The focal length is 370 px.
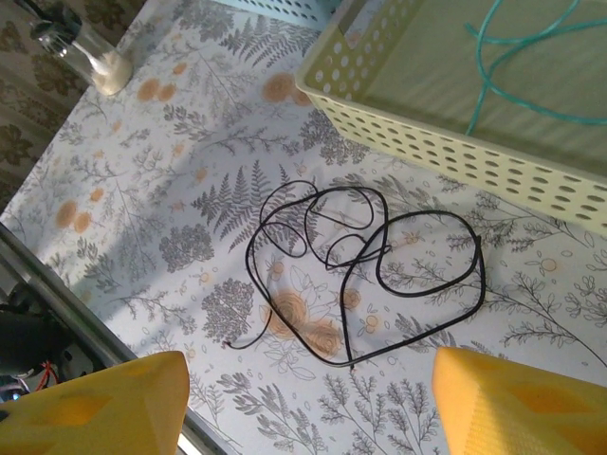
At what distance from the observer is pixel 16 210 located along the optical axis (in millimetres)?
542

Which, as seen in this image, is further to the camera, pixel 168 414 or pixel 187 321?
pixel 187 321

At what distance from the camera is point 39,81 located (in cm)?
59.1

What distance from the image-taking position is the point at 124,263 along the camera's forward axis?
416mm

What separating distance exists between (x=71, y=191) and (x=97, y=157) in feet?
0.191

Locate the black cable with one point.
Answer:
(361, 258)

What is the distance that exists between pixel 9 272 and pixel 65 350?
7.47 inches

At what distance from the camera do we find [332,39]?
298 millimetres

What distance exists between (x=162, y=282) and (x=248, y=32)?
1.072 ft

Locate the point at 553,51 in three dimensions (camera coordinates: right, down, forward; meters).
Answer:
(0.203, -0.144, 0.300)

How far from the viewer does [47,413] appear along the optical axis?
65mm

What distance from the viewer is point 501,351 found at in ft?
0.814

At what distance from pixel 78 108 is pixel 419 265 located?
0.569m

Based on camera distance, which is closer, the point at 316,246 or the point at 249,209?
the point at 316,246

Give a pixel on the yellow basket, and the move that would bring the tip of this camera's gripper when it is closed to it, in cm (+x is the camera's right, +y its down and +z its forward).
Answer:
(426, 152), offset (8.9, -9.2, 18.3)

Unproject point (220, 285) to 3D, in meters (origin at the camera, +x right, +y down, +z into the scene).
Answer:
(-0.082, 0.056, 0.355)

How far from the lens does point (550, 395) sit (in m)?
0.071

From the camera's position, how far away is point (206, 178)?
1.347 ft

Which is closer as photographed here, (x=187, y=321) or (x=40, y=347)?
(x=187, y=321)
